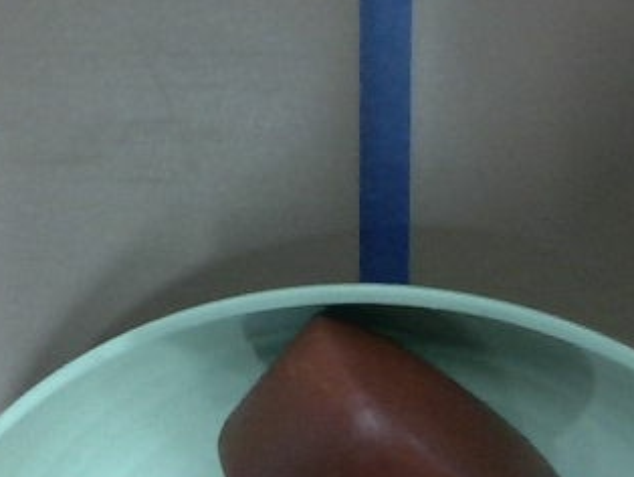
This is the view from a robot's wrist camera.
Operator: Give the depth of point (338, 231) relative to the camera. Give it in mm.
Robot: Point (338, 231) sits about 194mm away.
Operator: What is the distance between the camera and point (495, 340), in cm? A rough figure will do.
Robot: The depth is 18cm.
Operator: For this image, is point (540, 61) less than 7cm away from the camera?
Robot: no
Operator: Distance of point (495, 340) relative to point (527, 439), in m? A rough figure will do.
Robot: About 0.02m, straight-line.
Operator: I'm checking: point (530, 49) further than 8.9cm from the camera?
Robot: yes
